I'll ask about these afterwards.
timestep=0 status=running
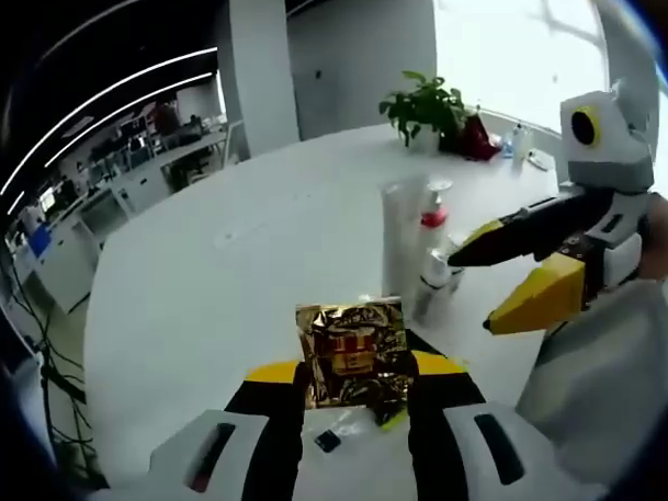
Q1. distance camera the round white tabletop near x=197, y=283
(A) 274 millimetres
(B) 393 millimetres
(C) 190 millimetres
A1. B

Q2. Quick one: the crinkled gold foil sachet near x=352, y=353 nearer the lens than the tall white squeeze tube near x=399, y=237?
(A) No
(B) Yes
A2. B

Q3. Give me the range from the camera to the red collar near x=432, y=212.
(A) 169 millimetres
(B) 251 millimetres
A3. B

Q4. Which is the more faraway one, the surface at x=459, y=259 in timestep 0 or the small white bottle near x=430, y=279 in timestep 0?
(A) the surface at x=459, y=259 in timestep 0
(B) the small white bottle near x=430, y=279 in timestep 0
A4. B

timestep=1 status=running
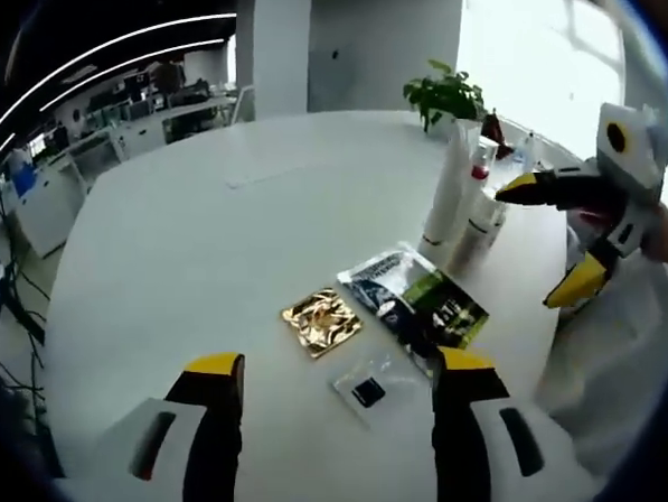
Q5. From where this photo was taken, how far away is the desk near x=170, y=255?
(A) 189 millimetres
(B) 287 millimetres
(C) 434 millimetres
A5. B

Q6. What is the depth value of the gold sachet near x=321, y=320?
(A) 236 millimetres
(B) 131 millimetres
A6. A

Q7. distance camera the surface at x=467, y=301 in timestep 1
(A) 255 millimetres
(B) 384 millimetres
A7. A

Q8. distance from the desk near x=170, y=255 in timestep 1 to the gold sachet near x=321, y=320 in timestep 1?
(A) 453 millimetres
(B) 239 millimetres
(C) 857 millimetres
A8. B

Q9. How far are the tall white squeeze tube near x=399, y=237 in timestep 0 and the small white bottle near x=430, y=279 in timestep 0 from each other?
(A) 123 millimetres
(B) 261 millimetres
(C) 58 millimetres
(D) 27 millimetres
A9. C

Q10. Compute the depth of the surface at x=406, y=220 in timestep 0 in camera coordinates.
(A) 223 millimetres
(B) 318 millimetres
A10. A

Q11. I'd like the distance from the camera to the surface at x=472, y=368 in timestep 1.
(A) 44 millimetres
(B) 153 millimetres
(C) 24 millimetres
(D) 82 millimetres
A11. D

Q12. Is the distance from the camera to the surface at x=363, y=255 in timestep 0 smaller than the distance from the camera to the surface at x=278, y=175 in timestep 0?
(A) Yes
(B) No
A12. A

